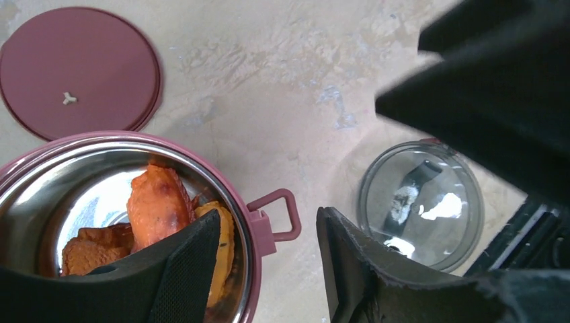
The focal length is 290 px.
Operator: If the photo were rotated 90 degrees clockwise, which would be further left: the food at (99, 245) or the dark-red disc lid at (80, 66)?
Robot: The food.
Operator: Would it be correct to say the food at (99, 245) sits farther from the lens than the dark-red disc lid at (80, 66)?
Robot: No.
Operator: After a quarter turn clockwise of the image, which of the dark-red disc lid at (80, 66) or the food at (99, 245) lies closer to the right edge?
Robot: The dark-red disc lid.
